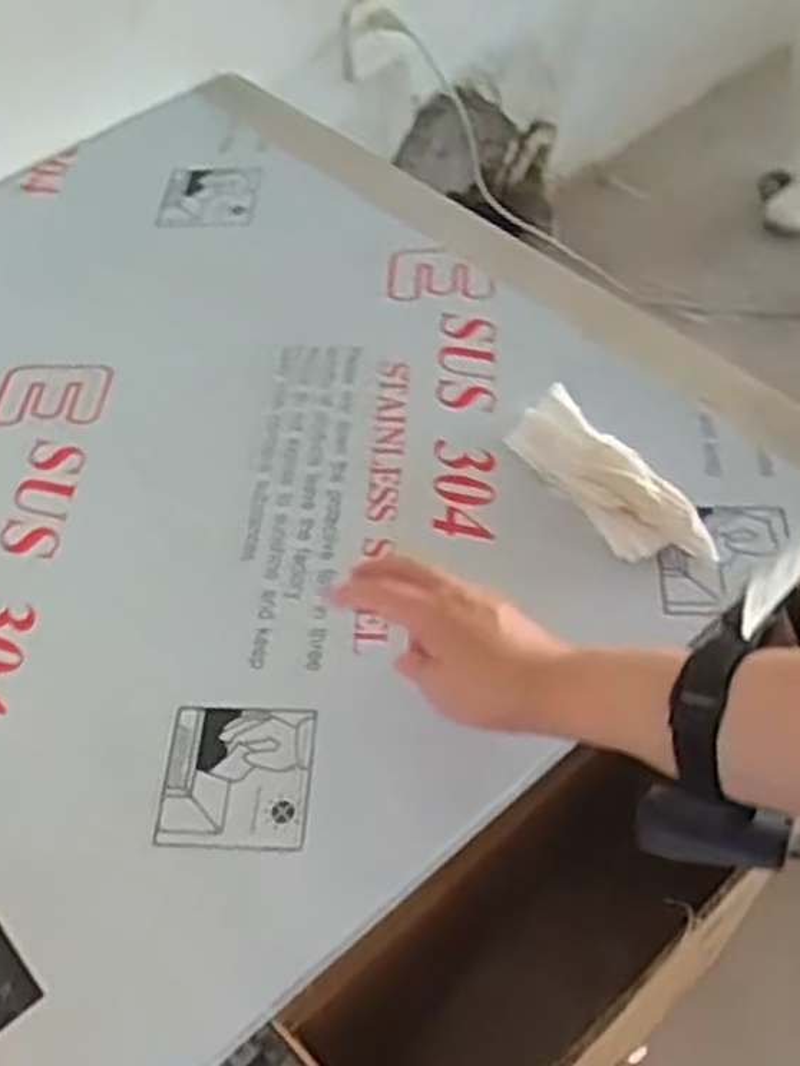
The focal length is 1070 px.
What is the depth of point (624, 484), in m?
0.746
